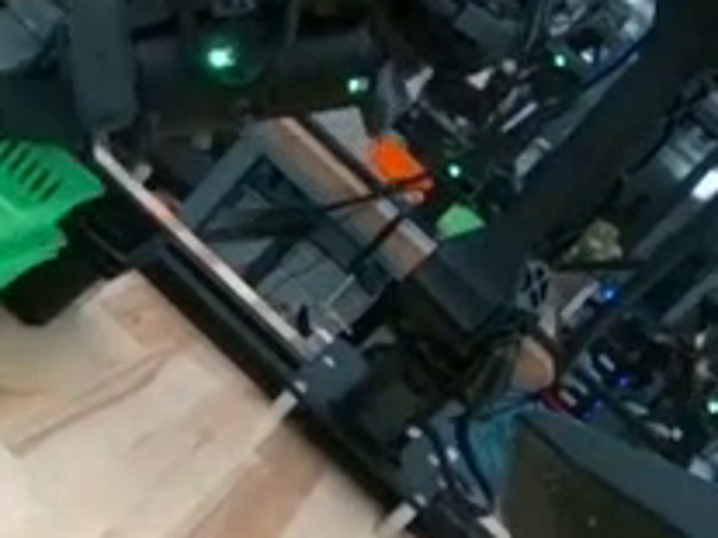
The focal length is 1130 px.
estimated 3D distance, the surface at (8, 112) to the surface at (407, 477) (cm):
40.9
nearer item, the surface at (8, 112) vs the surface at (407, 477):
surface at (8, 112)
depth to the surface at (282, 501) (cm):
66.5
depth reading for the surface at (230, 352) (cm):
80.4
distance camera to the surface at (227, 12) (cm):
49.1
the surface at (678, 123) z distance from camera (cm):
73.4
